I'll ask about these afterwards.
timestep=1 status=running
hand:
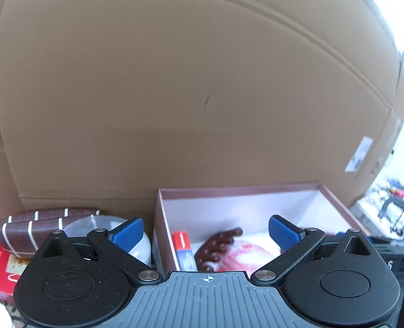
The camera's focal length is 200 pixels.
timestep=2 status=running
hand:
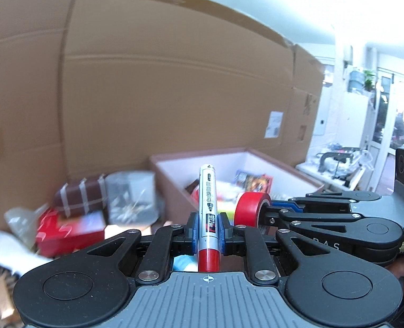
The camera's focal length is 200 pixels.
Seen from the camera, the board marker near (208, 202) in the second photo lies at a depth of 14 centimetres.
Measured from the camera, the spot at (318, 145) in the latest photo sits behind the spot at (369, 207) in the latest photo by 93 centimetres.
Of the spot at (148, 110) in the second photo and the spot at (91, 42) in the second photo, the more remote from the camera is the spot at (148, 110) in the second photo.
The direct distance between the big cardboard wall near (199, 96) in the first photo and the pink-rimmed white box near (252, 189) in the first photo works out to 16 centimetres.
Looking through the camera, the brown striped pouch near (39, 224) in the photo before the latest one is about 15 centimetres away.
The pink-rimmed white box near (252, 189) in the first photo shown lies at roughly 28 centimetres from the camera.
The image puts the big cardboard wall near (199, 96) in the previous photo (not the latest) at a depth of 18 centimetres.
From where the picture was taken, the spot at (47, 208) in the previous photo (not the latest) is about 17 centimetres away.
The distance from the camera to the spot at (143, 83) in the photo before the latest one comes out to 16 centimetres.
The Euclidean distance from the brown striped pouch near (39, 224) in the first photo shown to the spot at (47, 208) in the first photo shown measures 2 centimetres.
